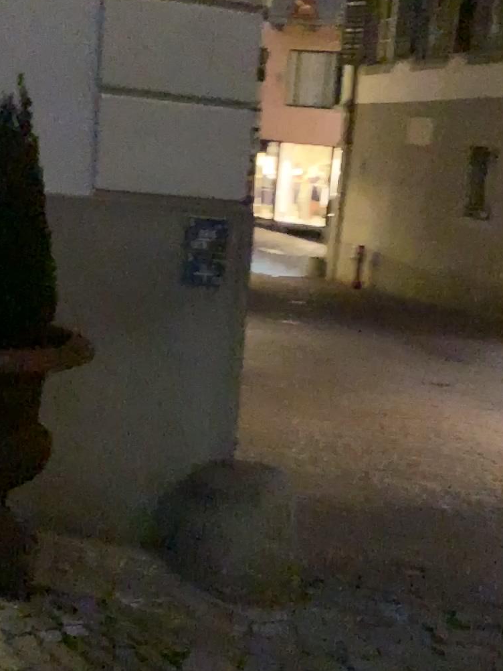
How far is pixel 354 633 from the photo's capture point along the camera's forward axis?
3.52m

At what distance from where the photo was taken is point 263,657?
322cm

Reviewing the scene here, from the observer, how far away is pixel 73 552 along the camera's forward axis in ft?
11.9

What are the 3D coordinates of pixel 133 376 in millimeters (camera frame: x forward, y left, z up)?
(3698, 406, -142)

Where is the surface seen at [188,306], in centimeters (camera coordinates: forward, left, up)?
(366, 21, 10)

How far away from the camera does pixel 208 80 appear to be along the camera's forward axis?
11.8 ft

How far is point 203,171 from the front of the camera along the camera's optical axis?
3636 millimetres

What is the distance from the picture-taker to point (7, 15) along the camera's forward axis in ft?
11.4

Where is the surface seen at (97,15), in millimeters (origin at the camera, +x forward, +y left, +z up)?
(3511, 496, 1038)

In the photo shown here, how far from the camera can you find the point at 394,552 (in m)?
4.38

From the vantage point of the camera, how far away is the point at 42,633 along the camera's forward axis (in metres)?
3.02

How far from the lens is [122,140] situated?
3.58 metres
